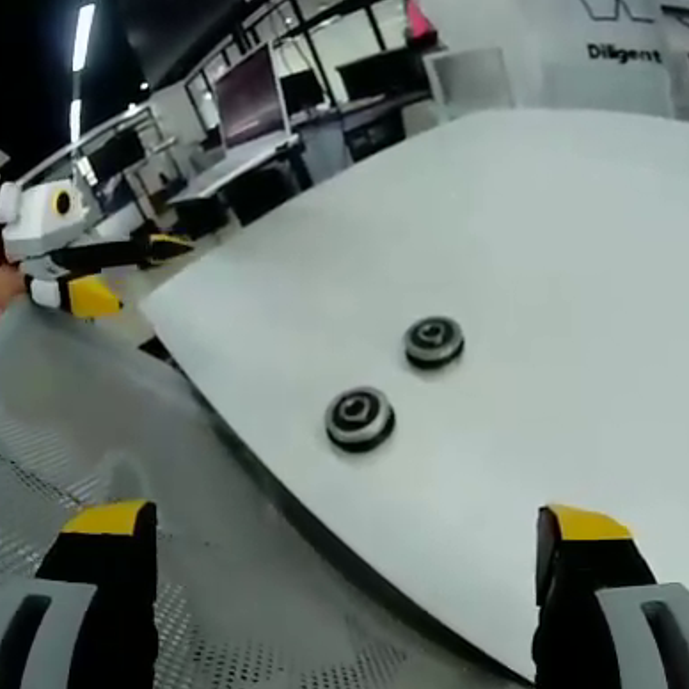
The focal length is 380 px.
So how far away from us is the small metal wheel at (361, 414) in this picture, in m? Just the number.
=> 0.226
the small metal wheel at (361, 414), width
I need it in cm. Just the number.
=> 4.2
